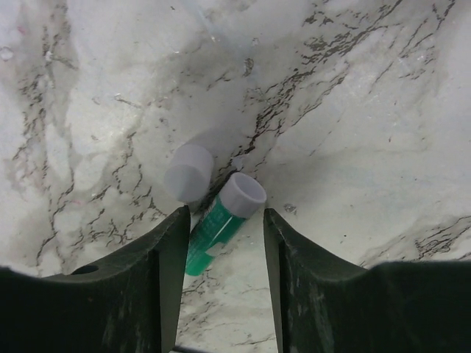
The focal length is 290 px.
Question: Whats the length of the small white cap @ (187, 178)
Roughly is fine.
Answer: 26 mm

Question: would the small white cap @ (187, 178) be more than 30 mm across
(yes/no)
Answer: no

Question: Estimate the true distance between the green-and-white glue stick @ (239, 198) and the small white cap @ (187, 178). Roughly is fine.
Answer: 24 mm

